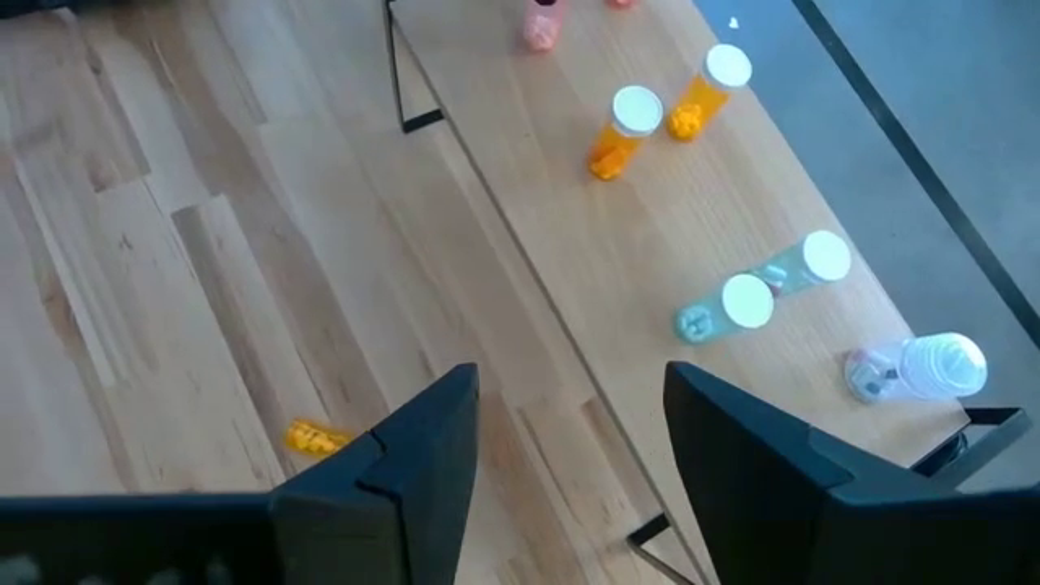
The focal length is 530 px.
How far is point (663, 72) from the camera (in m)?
0.347
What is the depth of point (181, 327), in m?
0.402
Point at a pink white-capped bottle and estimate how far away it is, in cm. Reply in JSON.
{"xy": [540, 25], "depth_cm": 33.3}
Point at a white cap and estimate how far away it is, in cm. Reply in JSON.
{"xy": [745, 291], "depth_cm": 24.9}
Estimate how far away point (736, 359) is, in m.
0.312
